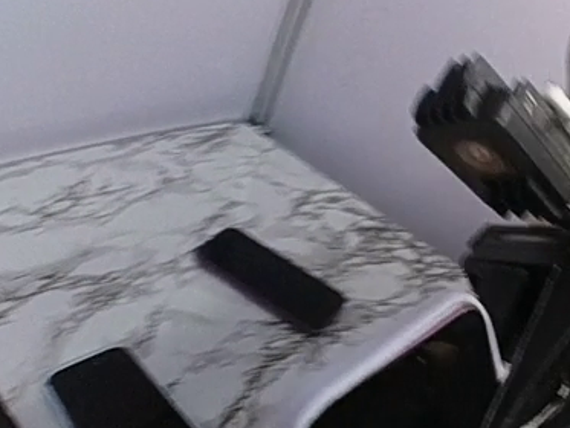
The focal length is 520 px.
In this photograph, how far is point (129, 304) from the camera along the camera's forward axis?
42.7cm

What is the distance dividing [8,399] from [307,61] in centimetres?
66.8

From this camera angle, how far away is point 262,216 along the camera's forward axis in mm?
603

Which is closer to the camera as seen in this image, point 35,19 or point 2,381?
point 2,381

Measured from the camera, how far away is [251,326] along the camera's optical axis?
447 mm

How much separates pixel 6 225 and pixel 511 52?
0.623m

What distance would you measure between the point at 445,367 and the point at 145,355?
304 millimetres

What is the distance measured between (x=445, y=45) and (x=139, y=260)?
0.487 metres

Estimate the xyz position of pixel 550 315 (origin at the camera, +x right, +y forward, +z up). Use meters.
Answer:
(0.085, 0.148, -0.032)

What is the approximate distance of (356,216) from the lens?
0.671 metres

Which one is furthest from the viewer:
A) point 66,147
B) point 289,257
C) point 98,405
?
point 66,147

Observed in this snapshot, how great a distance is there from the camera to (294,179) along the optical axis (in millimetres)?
706

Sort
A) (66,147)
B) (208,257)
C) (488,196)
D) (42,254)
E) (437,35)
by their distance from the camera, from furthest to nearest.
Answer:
(437,35)
(66,147)
(208,257)
(42,254)
(488,196)

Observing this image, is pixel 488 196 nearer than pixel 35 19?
Yes

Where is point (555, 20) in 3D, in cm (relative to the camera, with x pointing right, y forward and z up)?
(33.2, 56.0, 25.3)

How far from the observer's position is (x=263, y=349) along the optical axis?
1.400 feet

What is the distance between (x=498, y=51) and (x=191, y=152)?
43.1 cm

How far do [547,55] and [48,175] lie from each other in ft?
2.032

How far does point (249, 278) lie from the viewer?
487 mm

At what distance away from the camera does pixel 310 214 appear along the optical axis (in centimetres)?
64.1

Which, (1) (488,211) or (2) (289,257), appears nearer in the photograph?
(2) (289,257)

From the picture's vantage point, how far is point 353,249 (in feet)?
1.975

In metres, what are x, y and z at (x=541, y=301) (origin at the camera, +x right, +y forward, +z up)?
(0.085, 0.155, -0.029)
